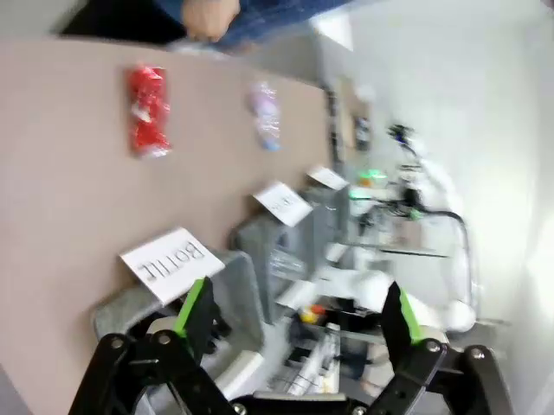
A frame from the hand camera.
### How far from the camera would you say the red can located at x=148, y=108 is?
0.39 metres

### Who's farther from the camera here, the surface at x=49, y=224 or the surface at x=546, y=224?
the surface at x=546, y=224

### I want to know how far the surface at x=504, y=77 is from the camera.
2.54 metres

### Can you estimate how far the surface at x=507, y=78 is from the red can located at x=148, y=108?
3.66 metres

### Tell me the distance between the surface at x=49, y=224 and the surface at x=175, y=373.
0.34 metres

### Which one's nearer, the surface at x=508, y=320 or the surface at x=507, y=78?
the surface at x=507, y=78

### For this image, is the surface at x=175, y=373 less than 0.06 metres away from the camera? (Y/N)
N

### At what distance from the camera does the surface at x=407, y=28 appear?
2.88 metres

